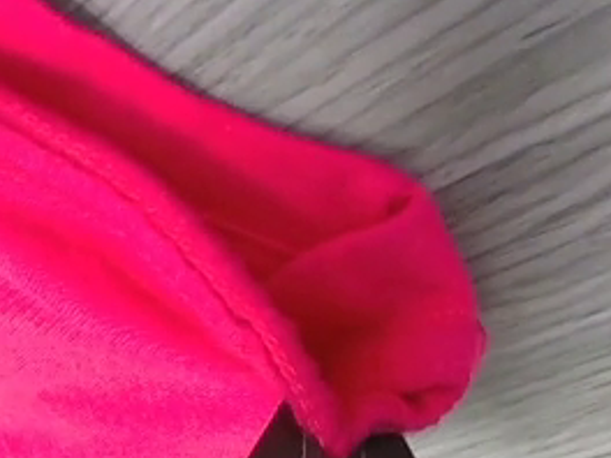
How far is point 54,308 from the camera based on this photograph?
0.150m

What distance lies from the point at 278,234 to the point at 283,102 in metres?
0.020

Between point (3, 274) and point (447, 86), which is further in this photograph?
point (3, 274)

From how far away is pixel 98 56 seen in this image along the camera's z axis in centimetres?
13.2

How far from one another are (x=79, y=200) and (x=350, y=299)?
44 mm

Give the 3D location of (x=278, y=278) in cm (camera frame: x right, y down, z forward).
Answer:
(-0.4, 0.8, 13.4)

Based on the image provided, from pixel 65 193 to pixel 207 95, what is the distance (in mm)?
29

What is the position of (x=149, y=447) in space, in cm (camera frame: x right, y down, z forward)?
(-2.8, 3.9, 16.0)

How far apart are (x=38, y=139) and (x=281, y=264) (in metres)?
0.041

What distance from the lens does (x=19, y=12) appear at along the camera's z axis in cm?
13.2

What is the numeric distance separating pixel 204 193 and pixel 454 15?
45 mm

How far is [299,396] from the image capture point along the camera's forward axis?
0.431ft

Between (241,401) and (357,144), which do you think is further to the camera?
(241,401)

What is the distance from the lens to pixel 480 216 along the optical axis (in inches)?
4.92

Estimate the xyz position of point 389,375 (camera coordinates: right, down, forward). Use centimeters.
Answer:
(1.2, 2.2, 13.1)

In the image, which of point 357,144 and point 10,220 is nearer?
point 357,144

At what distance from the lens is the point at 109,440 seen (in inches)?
6.40

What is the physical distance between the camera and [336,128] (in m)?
0.126

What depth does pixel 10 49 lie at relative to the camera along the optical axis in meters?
0.136

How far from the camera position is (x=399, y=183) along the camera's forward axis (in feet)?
0.409
